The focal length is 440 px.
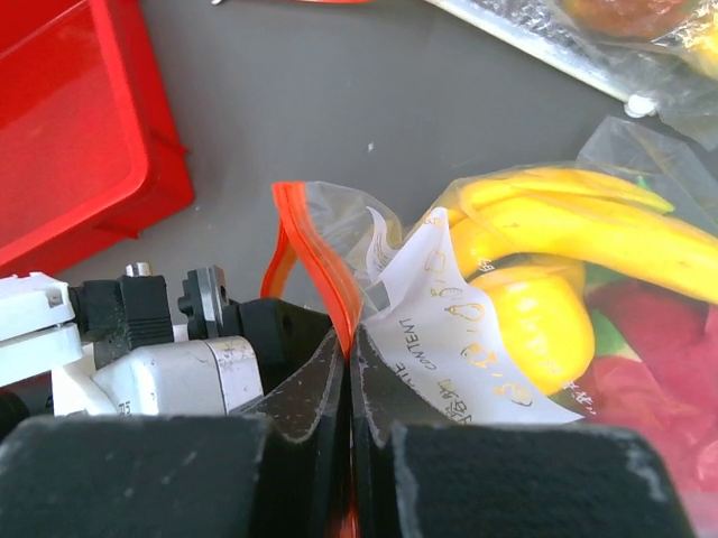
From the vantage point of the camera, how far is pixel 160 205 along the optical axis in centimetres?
35.1

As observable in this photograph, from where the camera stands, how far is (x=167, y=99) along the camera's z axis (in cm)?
39.6

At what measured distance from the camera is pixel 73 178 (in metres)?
0.411

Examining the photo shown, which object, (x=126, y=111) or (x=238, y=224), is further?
(x=238, y=224)

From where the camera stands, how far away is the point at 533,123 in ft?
1.004

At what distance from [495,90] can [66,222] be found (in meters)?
0.320

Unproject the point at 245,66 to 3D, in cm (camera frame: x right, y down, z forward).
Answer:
(-9.9, -17.9, 37.9)

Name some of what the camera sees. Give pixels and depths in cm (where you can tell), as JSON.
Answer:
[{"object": "pink-red dragon fruit", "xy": [651, 382]}, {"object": "rounded yellow fruit", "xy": [539, 319], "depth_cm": 22.6}, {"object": "yellow banana", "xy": [606, 224]}]

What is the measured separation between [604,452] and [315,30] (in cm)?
39.9

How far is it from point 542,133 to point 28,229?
18.23 inches

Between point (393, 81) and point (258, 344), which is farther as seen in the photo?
point (393, 81)

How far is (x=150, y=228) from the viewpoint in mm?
383

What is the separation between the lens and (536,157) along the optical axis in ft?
0.993

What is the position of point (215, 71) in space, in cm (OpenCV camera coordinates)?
(-12.7, -17.9, 38.7)

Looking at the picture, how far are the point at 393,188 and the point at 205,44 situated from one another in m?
0.228

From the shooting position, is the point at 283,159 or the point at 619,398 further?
the point at 283,159

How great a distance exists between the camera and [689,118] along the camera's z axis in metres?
0.259

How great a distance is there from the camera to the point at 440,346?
0.627 feet
